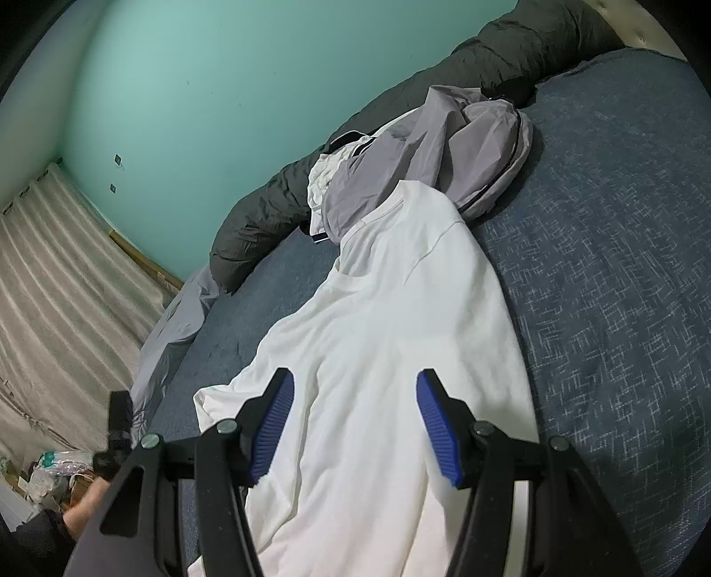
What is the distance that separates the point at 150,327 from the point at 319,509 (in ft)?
6.290

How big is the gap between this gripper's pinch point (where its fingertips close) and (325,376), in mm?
177

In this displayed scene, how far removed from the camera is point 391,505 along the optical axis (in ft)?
0.505

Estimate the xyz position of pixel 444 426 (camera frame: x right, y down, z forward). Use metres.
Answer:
(0.029, 0.040, 0.080)

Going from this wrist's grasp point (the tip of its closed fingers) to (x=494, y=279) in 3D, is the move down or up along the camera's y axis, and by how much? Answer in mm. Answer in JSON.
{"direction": "up", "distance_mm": 58}

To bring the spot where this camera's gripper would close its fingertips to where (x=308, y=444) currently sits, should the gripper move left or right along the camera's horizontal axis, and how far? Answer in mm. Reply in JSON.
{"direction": "left", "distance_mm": 48}

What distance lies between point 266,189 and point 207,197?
580 millimetres

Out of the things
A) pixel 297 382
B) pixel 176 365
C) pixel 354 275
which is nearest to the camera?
pixel 297 382

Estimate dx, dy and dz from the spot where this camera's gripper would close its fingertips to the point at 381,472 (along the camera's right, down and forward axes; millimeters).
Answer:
(20, 91, 49)

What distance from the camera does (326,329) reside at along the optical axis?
0.352 m

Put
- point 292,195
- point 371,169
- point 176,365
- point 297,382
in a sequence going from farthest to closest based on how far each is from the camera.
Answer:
point 176,365
point 292,195
point 371,169
point 297,382

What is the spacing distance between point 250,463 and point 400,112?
0.782 m

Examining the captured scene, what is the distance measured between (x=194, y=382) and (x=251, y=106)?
3.585ft

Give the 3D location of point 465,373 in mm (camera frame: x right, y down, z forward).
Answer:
(76, 47, 171)

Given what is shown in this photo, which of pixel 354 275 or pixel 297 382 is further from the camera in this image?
pixel 354 275

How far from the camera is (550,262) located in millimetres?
191

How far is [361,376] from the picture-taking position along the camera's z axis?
256 mm

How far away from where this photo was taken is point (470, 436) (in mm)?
72

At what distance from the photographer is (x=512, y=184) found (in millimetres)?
283

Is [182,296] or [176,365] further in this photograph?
[182,296]

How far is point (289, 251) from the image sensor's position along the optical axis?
792 mm

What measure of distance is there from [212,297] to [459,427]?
137.8 cm

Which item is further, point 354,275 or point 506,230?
point 354,275

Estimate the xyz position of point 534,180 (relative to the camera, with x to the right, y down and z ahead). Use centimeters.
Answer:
(22.1, -15.3, 25.7)

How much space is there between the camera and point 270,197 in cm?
87.9

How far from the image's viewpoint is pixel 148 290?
5.152 ft

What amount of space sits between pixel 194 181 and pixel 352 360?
142.9cm
